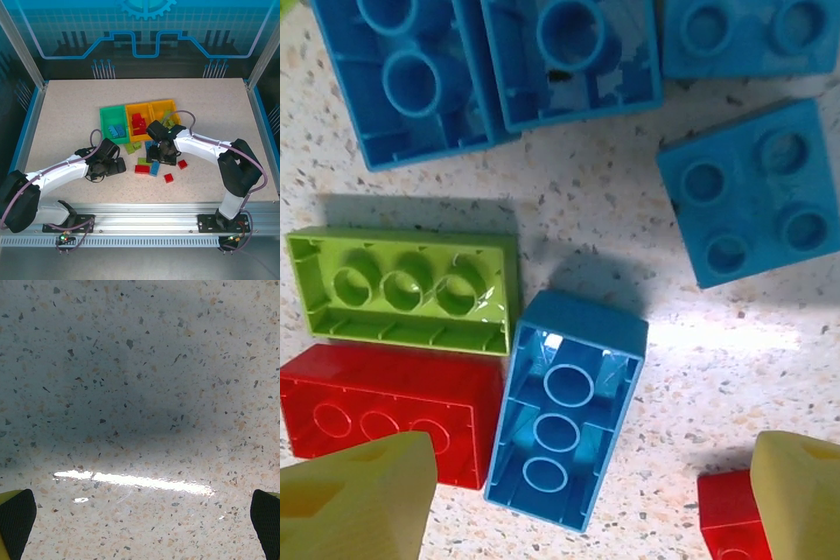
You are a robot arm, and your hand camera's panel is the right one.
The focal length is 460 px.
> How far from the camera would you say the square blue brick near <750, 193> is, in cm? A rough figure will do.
9
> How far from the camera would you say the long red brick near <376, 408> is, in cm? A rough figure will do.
13
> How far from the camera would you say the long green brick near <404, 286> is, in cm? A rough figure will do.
13
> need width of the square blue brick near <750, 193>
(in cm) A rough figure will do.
3
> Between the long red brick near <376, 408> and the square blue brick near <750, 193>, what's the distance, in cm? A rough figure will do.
12
